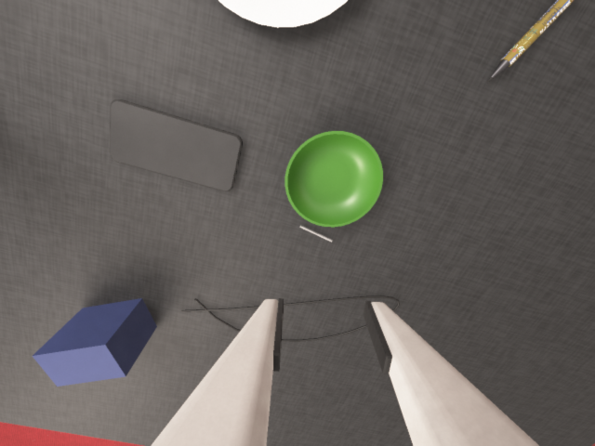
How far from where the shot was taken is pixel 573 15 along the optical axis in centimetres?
26.0

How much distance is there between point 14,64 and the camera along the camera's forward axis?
10.74 inches

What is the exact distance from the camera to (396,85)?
0.929ft

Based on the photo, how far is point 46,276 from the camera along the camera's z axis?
1.231 ft

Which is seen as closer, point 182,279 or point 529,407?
point 182,279

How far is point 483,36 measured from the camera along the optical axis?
26.7 cm

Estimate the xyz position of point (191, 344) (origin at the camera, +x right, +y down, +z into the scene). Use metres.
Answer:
(-0.169, 0.194, 0.429)

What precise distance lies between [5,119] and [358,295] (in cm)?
47.5

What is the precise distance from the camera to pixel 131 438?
52.8 cm

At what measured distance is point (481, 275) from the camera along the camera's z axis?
38.1 centimetres

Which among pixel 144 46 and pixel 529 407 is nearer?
pixel 144 46

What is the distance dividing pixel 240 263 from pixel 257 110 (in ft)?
0.649

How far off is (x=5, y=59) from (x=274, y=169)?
0.954ft

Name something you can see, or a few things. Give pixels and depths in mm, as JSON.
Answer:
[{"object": "block", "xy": [98, 343], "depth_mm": 320}, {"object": "bowl", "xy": [334, 178], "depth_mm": 319}, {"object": "marker", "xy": [531, 35], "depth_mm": 258}]

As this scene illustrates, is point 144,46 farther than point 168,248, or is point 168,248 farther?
point 168,248

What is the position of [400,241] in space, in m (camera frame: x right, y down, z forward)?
(0.137, 0.024, 0.358)

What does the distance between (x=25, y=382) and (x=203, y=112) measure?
0.563m

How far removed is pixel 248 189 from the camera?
327 millimetres
